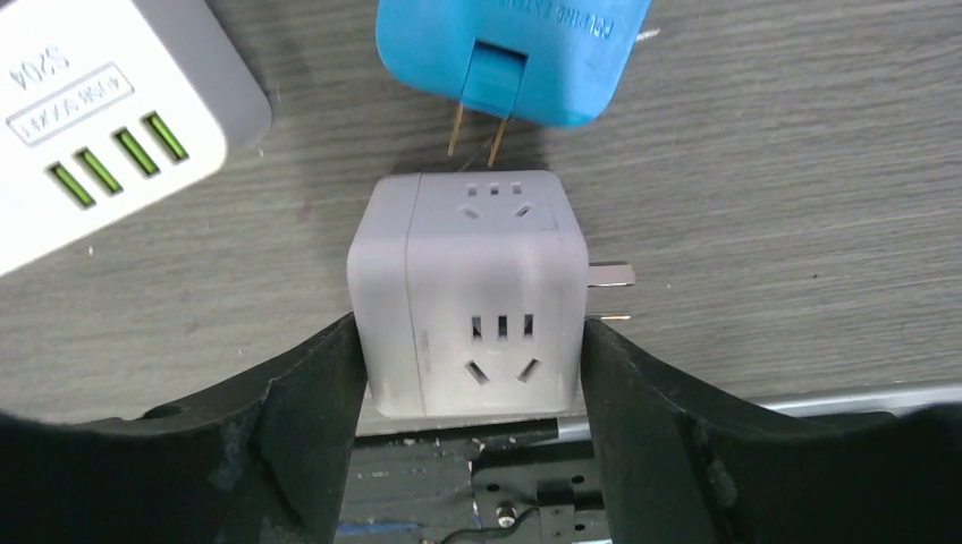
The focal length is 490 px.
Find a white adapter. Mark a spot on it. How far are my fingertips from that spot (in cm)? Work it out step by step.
Where the fingertips would meet: at (473, 329), depth: about 14.9 cm
White adapter: at (469, 277), depth: about 11.6 cm
Forward = object depth - fingertip depth = 11.6 - 14.9 = -3.3 cm
Right of the fingertips: about 0.0 cm
Down from the fingertips: about -1.6 cm
Straight-line distance = sqrt(forward^2 + right^2 + down^2) = sqrt((-3.3)^2 + 0.0^2 + (-1.6)^2) = 3.7 cm
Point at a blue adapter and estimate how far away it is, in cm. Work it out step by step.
Pixel: (519, 57)
Edge pixels: (384, 63), (625, 63)
Apparent span = 625 - 384 = 241 px
Actual span: about 6.3 cm
Distance = focal length * actual span / apparent span = 490 * 6.3 / 241 = 12.8 cm
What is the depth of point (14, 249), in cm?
13.8
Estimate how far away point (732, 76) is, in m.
0.14
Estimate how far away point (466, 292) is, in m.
0.12
